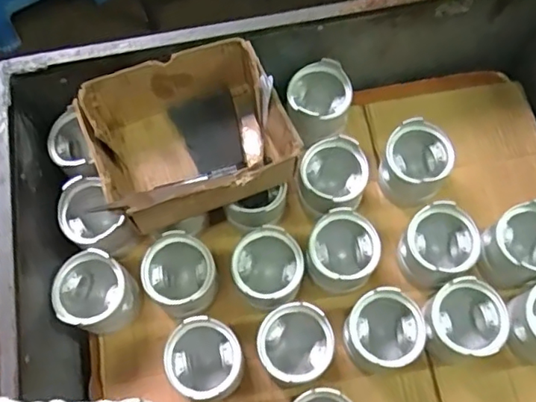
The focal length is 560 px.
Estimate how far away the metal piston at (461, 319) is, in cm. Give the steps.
Edges: (465, 276), (465, 361)
Physical size ~ 10.1 cm
Size in the image = 361 - 276 = 85 px
Distance = focal length * physical size / size in the image = 560 * 10.1 / 85 = 66.5 cm
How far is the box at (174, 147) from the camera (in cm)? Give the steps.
Edges: (95, 167), (282, 103)
Physical size ~ 23.4 cm
Size in the image = sqrt((282 - 95)**2 + (167 - 103)**2) = 198 px
Distance = focal length * physical size / size in the image = 560 * 23.4 / 198 = 66.2 cm
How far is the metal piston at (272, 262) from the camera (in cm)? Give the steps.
Edges: (267, 225), (267, 309)
Physical size ~ 10.2 cm
Size in the image = 309 - 225 = 84 px
Distance = focal length * physical size / size in the image = 560 * 10.2 / 84 = 68.0 cm
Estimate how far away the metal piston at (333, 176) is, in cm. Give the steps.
Edges: (326, 138), (326, 213)
Physical size ~ 9.8 cm
Size in the image = 213 - 138 = 75 px
Distance = focal length * physical size / size in the image = 560 * 9.8 / 75 = 73.2 cm
